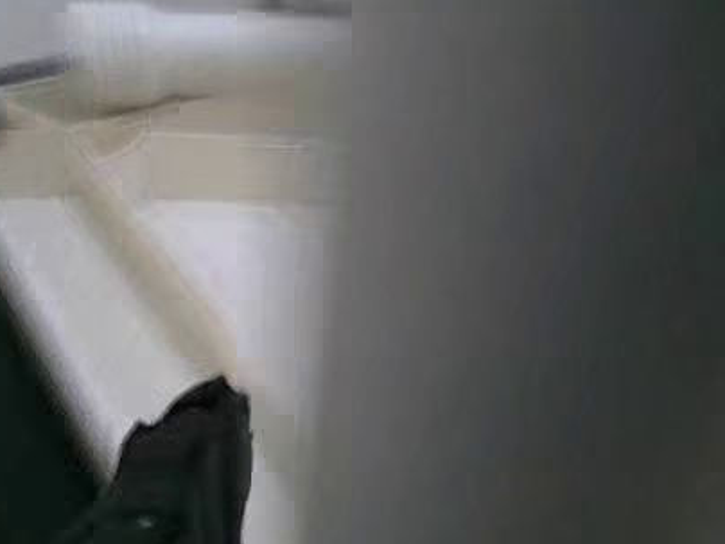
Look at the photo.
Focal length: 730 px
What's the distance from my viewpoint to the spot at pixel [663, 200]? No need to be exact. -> about 7 cm
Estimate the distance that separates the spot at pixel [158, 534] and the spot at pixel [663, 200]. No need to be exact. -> about 6 cm
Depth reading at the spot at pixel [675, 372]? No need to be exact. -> about 8 cm
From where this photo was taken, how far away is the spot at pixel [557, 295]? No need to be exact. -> about 8 cm
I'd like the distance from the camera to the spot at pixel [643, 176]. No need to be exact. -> about 6 cm
